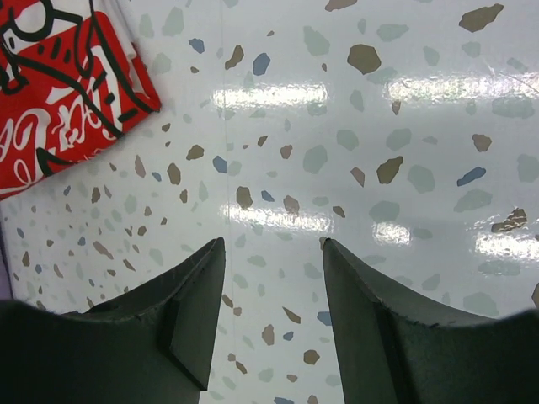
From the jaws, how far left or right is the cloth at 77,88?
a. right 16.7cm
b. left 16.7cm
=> b
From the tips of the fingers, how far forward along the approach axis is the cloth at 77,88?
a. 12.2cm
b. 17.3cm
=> b
